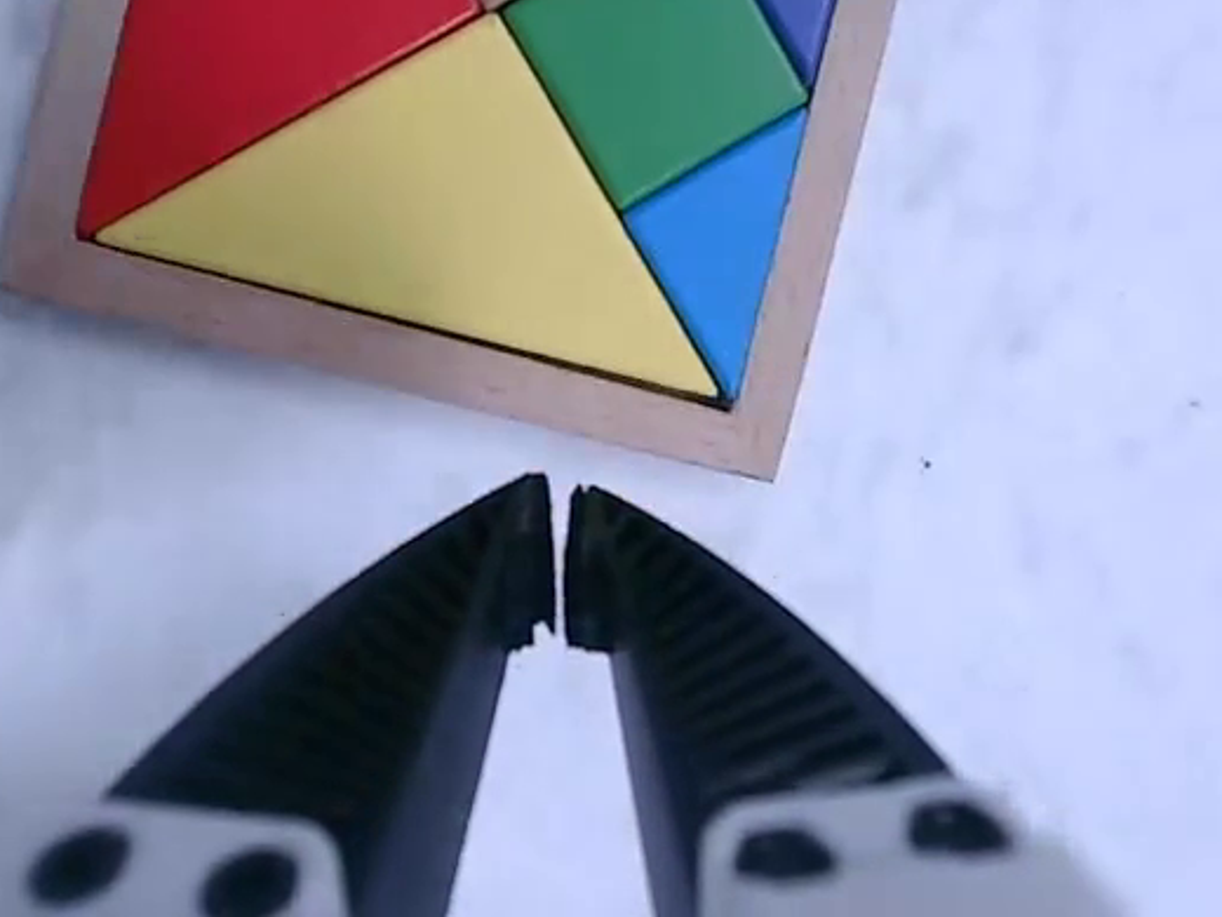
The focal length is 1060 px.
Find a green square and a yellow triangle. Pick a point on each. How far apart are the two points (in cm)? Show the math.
Green square: pixel (649, 45), depth ~ 17.1 cm
Yellow triangle: pixel (431, 198), depth ~ 17.1 cm
Difference across the image ~ 4.3 cm
Depth difference = 17.1 - 17.1 = 0.0 cm
Total distance = sqrt(difference across the image**2 + depth difference**2) = sqrt(4.3**2 + 0.0**2) = 4.3 cm
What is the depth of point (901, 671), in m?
0.188
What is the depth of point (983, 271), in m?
0.180
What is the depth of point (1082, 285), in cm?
18.2
